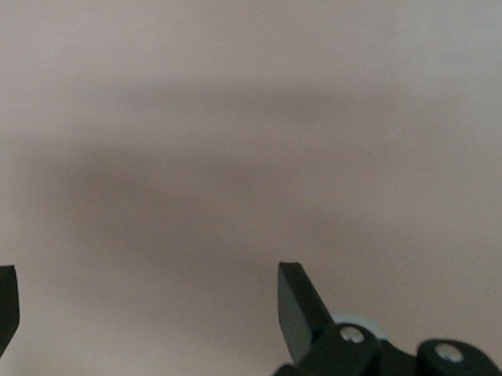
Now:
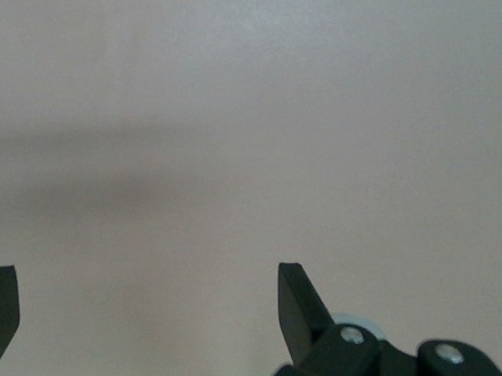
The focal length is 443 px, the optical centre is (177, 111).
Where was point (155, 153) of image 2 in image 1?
[449, 278]
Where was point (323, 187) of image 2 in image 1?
out of view
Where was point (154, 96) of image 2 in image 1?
[462, 197]
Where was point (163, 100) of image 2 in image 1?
[477, 206]
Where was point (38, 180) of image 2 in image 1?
[269, 268]
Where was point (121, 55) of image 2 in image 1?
[417, 129]
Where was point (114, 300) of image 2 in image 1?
out of view
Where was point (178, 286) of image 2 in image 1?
out of view
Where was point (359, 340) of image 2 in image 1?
on the gripper
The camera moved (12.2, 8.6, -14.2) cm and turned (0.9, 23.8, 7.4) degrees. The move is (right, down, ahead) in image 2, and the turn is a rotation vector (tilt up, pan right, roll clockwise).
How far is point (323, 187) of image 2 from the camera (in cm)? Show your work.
Match in image 1: out of view, so can't triangulate
Estimated depth ≈ 63.5 cm
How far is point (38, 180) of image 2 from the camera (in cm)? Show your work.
Match in image 1: (269, 268)
Lens distortion: small
With the camera's turn undone = (269, 268) rotated by (-0.9, -23.8, -7.4) degrees = (103, 273)
Shift in y = 273 − 180 = 93 px
Pixels from centre = 273 − 111 = 162 px
Depth = (focal length × move down − pixels from centre × move ahead) ÷ shift = (443 × 8.6 − 162 × (-14.2)) ÷ 93 = (3809.8 − (-2300.4)) ÷ 93 = 6110.2 ÷ 93 = 65.7 cm
